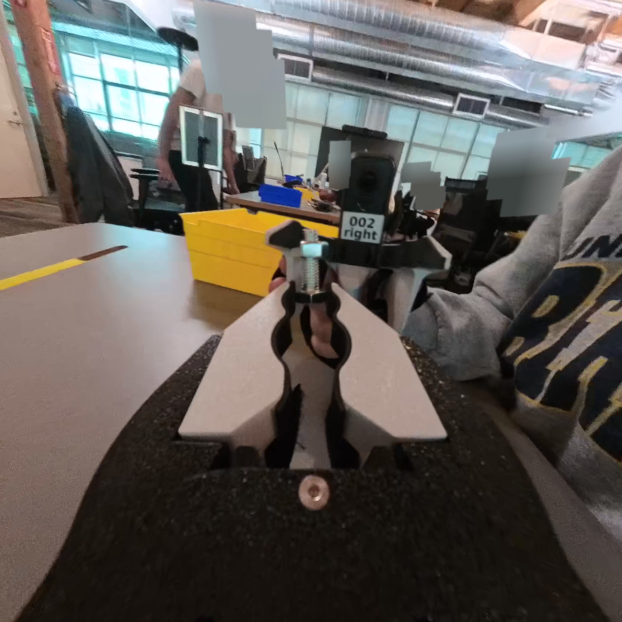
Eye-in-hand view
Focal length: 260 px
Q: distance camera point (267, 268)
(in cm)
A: About 39.3 centimeters.
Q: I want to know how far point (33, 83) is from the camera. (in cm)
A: Around 236.9 centimeters.
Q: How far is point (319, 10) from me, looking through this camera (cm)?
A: 339.2 centimeters, roughly.
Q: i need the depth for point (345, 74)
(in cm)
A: Close to 498.1 centimeters.
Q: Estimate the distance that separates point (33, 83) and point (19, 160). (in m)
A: Roughly 1.729 meters.
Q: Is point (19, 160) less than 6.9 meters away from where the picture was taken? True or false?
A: true
